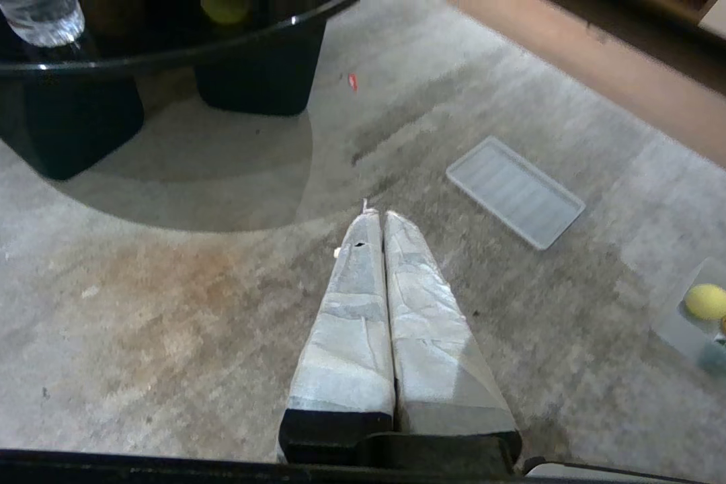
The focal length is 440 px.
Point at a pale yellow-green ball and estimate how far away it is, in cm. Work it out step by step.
Pixel: (707, 298)
Edges: (708, 284), (708, 319)
Size in the image = 319 - 284 = 35 px
Real size ≈ 6.6 cm
Depth = focal length · real size / size in the image = 440 · 6.6 / 35 = 83.0 cm
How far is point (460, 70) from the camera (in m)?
1.171
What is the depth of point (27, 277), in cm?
75.1
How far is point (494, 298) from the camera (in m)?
0.809
